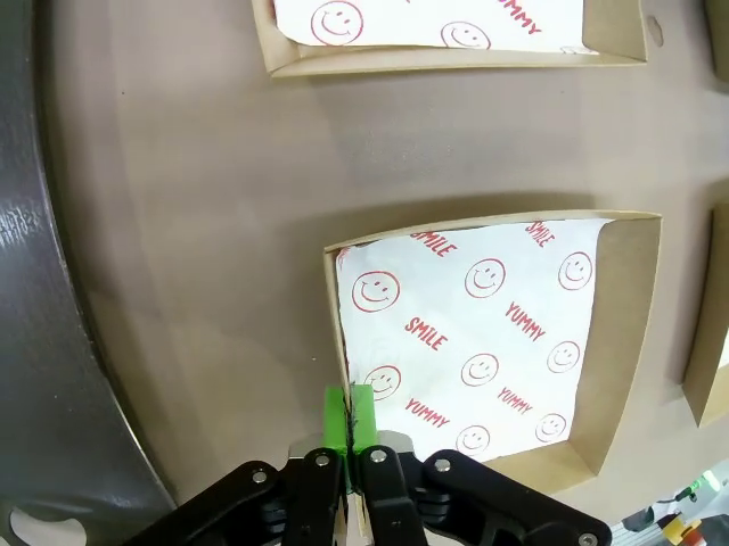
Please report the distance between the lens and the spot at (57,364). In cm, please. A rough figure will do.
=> About 16 cm
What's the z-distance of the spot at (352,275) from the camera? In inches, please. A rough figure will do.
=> About 6 in
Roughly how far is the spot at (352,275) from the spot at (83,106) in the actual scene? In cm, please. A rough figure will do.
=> About 12 cm
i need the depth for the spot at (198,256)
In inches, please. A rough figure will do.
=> About 6 in
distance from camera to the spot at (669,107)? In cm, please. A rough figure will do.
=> About 15 cm
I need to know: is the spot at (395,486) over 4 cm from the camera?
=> Yes
